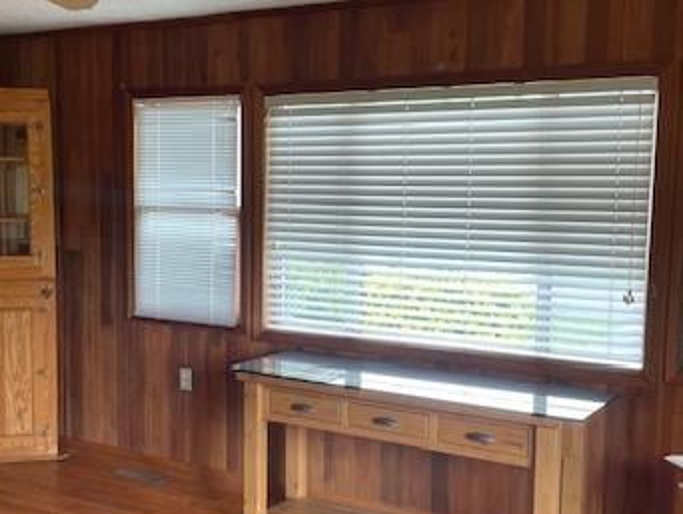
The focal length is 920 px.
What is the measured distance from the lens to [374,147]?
4.07 m

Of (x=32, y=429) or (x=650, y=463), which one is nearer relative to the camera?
(x=650, y=463)

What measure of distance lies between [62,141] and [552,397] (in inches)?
117

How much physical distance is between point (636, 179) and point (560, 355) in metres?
0.74

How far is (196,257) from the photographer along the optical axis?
4.59 metres

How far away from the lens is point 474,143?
3843mm

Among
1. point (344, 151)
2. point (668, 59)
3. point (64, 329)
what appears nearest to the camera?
point (668, 59)

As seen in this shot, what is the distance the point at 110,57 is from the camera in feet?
15.5

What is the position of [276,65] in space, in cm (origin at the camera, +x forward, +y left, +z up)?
(426, 30, 89)

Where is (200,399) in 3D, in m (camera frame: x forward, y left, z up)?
(4.59, 0.72, -0.72)

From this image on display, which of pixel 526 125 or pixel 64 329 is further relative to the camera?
pixel 64 329

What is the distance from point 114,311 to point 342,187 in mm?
1523

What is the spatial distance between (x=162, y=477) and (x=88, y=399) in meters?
0.68

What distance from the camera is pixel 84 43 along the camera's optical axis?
479 centimetres

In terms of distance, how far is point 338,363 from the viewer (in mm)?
4029

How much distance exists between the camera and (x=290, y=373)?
3.79 m

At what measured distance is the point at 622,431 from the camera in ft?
11.8

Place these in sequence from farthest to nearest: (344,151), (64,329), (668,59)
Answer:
(64,329), (344,151), (668,59)

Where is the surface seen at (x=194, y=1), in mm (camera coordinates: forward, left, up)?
(4051, 651, 1128)

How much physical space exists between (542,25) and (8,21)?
2.61m

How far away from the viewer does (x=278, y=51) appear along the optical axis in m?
4.25

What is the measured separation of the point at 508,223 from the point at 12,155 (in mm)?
2640

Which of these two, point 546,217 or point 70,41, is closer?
point 546,217
